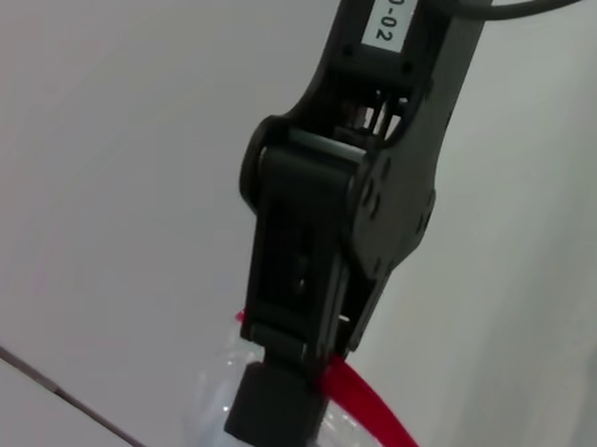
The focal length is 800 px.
Measured in 3D, the distance from the surface at (82,197) to the surface at (269,66) is 163 mm.
For the surface at (507,176) versus the surface at (269,66), the deeper object is the surface at (269,66).
In the real scene, the surface at (114,304) and the surface at (577,296) are separated by 230 mm, point to point.
The surface at (200,130) is at a depth of 480 mm.
